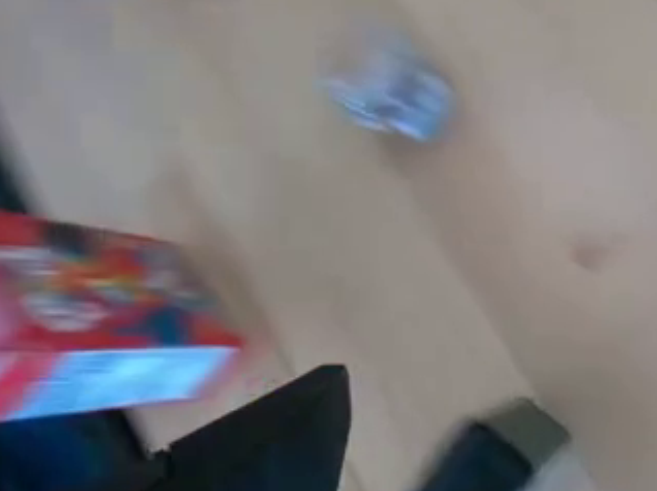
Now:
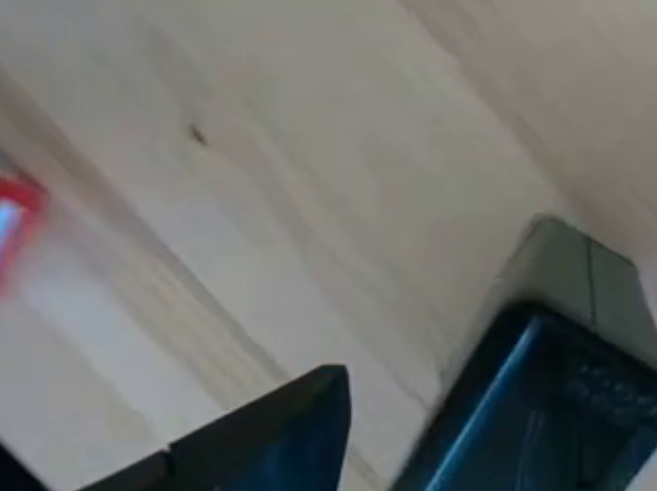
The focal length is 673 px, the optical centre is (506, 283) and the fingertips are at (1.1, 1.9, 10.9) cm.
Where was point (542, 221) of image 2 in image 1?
[517, 399]
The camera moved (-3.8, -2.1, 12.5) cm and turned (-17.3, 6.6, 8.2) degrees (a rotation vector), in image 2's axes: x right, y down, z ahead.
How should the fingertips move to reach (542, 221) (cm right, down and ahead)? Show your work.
Match in image 1: (517, 399)
Lens distortion: small
Without the rotation = (517, 399) rotated by (17.3, -6.6, -8.2) degrees = (441, 198)
Disparity in x = 441 - 542 = -101 px
Pixels from centre = 441 - 506 = -65 px
Depth = (focal length * move right - pixels from centre * move ahead) / disparity = (673 * (-3.8) - (-65) * 12.5) / (-101) = (-2557.4 - (-812.5)) / (-101) = -1744.9 / (-101) = 17.3 cm
Right of the camera = (x - centre x) * depth / focal length = (542 - 506) * 17.3 / 673 = 0.9 cm
Down from the camera = (y - centre y) * depth / focal length = (221 - 283) * 17.3 / 673 = -1.6 cm
From the fingertips = (right, down, depth) - fingertips = (0.9, -1.6, 17.3) - (1.1, 1.9, 10.9) = (-0.2, -3.5, 6.4) cm
Between the fingers? no
